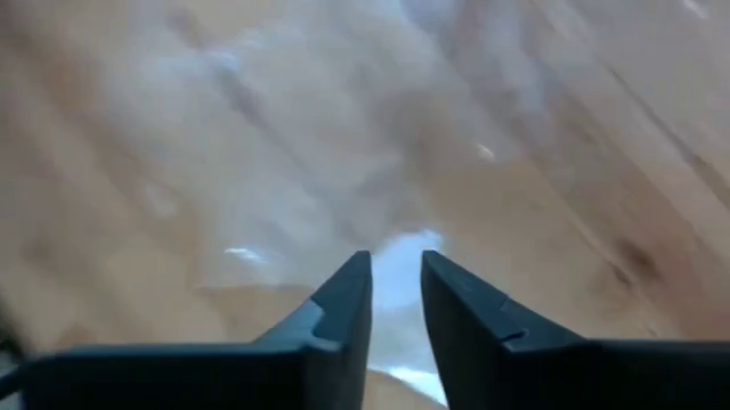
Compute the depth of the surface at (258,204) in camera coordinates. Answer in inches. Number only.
7.5
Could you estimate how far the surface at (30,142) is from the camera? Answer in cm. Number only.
21.4
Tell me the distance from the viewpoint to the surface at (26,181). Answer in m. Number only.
0.220
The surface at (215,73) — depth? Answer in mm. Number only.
182
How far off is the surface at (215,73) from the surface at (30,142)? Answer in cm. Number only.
12.9
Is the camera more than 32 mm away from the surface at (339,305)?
Yes
